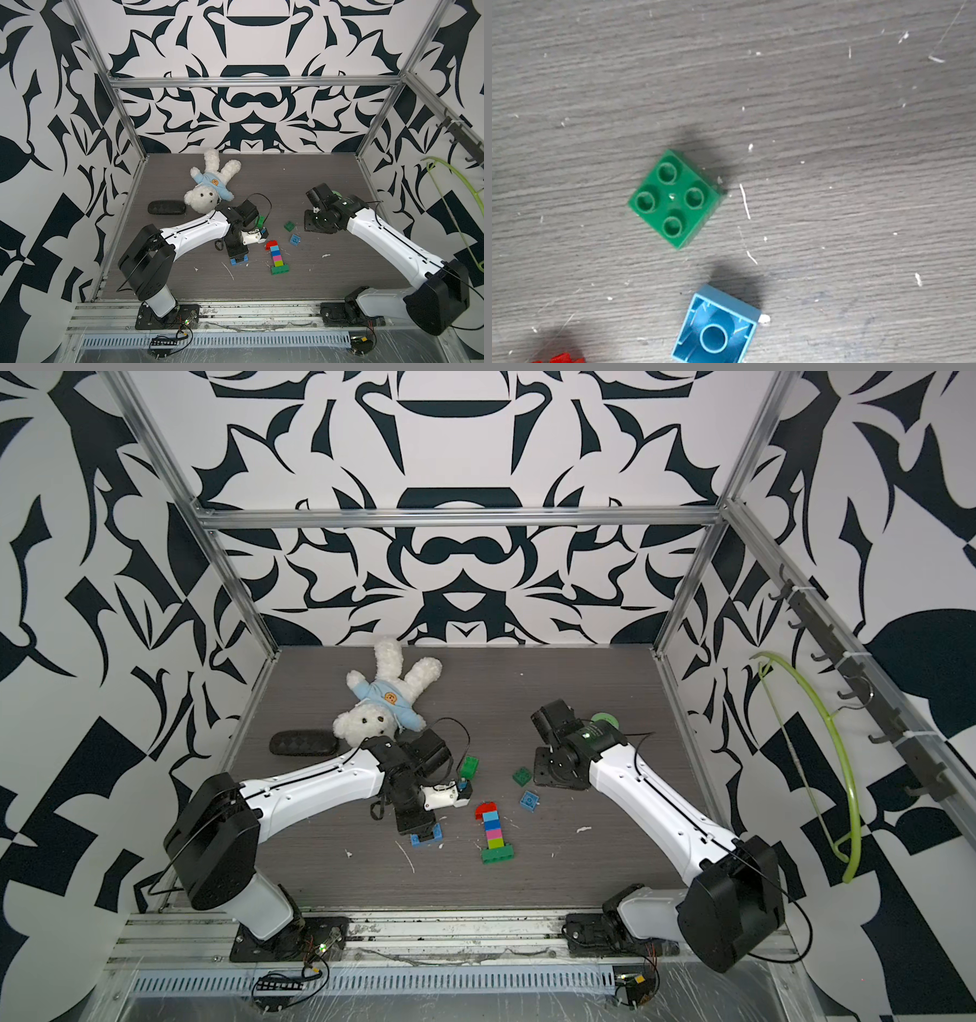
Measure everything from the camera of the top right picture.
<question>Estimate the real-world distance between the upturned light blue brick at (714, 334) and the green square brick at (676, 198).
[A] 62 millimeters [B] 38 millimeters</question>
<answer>[A]</answer>
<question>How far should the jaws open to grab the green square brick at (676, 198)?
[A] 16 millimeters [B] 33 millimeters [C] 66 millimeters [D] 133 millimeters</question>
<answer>[B]</answer>
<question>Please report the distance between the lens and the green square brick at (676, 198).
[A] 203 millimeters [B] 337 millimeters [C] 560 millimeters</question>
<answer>[A]</answer>
